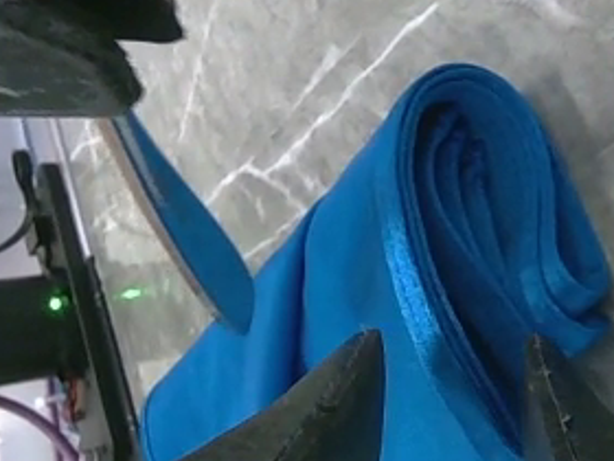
From the viewpoint of this shot, is the spot at pixel (562, 332) under 8 centimetres away? Answer yes or no.
no
How far away from the viewer does the spot at pixel (452, 66) sit?
17.1 centimetres
Estimate depth: the spot at pixel (31, 3).
9.8 centimetres
What's the camera depth reading for the spot at pixel (297, 49)?
27.2 centimetres
